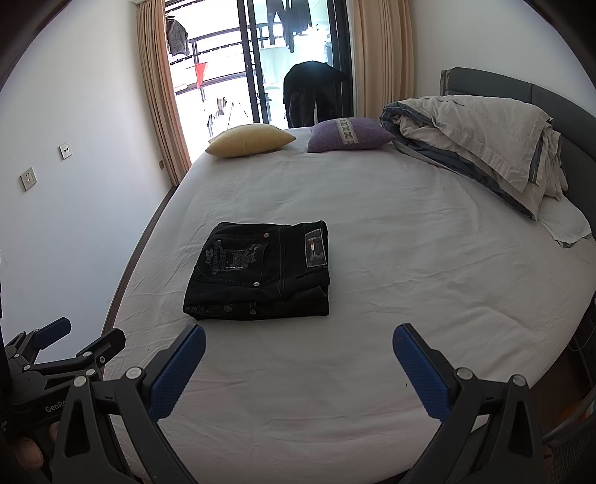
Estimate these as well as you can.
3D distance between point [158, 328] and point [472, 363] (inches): 21.0
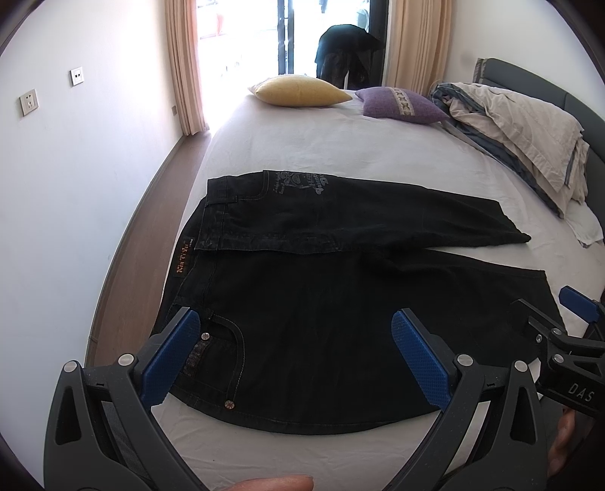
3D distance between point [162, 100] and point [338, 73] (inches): 61.5
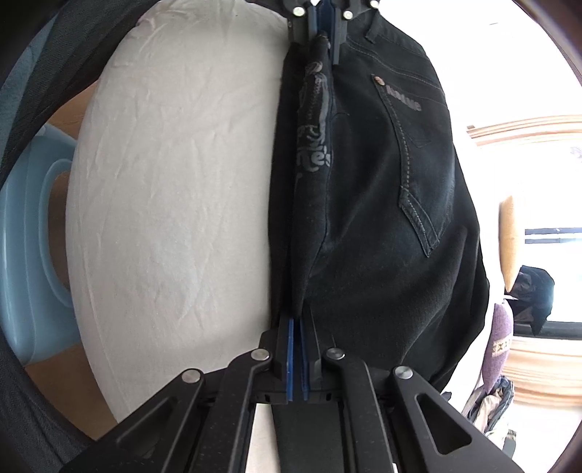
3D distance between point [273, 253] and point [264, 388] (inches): 3.0
